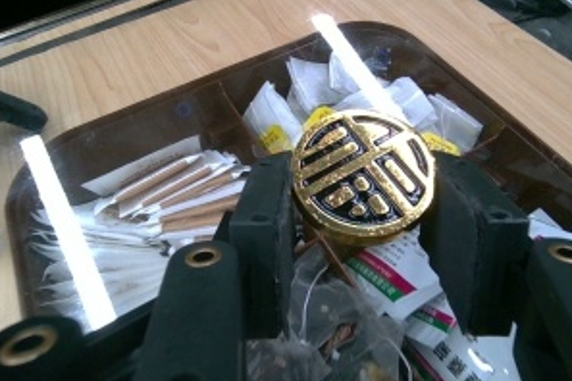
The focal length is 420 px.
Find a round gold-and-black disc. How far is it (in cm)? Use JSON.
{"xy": [361, 156], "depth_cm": 9.5}
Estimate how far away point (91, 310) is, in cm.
18.2
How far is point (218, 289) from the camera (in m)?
0.06
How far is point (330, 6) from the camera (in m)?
0.41
